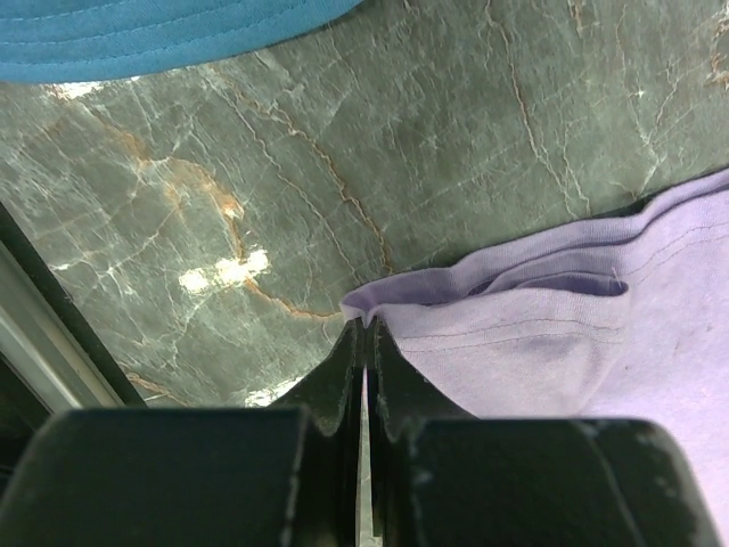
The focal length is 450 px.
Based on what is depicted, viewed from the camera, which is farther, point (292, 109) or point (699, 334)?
point (699, 334)

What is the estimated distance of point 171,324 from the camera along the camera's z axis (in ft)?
0.522

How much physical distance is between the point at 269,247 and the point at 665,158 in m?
0.139

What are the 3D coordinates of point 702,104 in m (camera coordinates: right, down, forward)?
(0.109, -0.056, 0.145)

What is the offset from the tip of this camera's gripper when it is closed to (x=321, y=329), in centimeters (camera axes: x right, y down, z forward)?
(-1.7, 0.2, 1.8)

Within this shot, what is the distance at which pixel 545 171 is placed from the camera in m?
0.150

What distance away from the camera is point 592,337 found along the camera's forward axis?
17.3 centimetres

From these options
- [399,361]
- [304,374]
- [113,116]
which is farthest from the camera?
[304,374]

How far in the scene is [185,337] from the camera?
6.39 inches

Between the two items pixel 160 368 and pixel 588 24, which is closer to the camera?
pixel 588 24

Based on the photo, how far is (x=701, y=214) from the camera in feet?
0.523

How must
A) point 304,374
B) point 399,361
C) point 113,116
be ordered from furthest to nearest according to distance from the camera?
1. point 304,374
2. point 113,116
3. point 399,361

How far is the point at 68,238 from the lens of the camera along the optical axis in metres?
0.141

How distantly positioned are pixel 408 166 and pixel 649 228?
0.297ft

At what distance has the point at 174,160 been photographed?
0.134m

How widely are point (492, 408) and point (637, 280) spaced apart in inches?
2.96

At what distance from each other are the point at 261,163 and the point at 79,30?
0.054m

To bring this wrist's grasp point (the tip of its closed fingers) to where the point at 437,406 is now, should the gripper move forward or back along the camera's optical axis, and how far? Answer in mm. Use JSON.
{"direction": "back", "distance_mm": 69}

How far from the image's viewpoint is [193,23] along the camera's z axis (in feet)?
0.362

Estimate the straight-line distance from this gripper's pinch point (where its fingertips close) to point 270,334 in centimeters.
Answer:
3.9

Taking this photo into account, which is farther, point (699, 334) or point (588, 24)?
point (699, 334)

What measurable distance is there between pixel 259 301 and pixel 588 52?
5.22 inches

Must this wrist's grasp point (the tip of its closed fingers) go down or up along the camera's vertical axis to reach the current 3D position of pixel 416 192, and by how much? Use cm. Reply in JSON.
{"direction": "up", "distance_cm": 4.6}

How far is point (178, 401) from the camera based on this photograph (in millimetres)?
175

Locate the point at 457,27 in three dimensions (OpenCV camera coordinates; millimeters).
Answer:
(25, -70, 126)

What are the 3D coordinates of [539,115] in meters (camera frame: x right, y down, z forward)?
(0.053, -0.050, 0.141)

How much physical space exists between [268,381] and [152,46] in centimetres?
11.9
